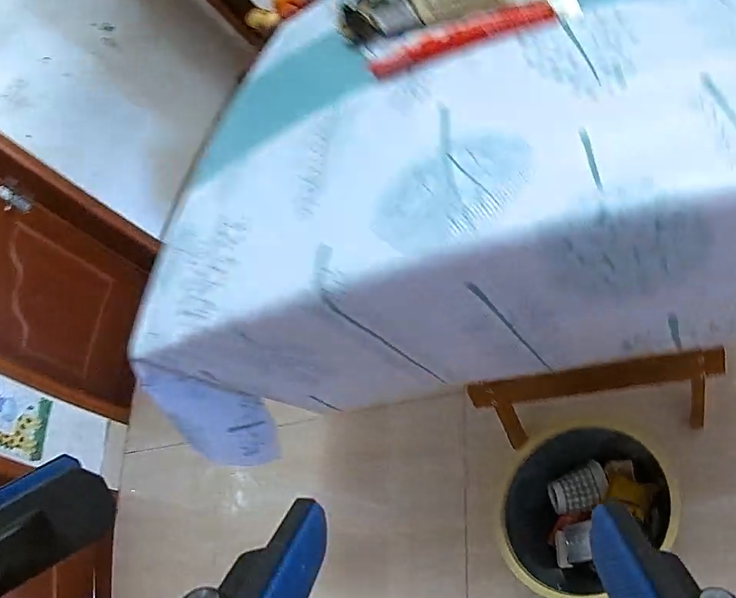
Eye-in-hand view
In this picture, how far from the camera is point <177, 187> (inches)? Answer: 98.5 in
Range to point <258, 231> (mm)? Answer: 372 mm
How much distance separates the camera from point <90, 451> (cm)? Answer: 168.4 cm
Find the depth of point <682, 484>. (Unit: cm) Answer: 60.0 cm
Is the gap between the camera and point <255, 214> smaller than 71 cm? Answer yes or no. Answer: Yes
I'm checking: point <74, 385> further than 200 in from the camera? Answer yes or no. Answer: No
